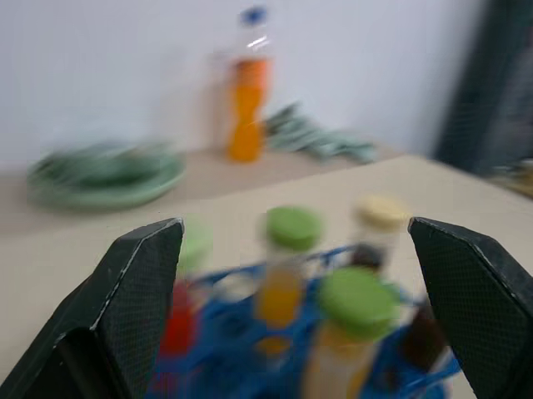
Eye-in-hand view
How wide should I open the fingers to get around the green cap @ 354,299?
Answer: Maybe 3.4 centimeters.
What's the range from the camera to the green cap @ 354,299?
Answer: 13.7 centimeters.
